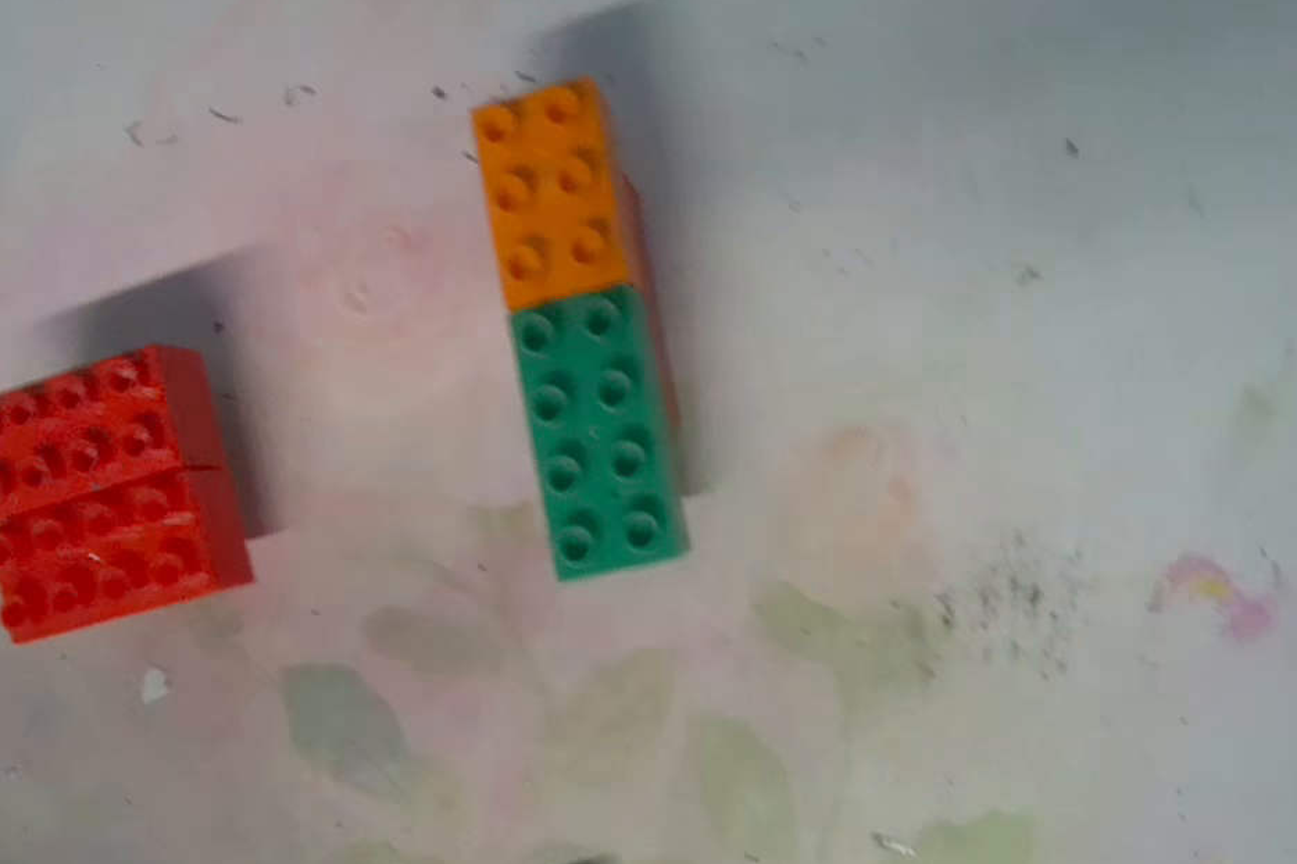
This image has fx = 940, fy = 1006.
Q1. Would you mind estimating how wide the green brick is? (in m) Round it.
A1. 0.03 meters

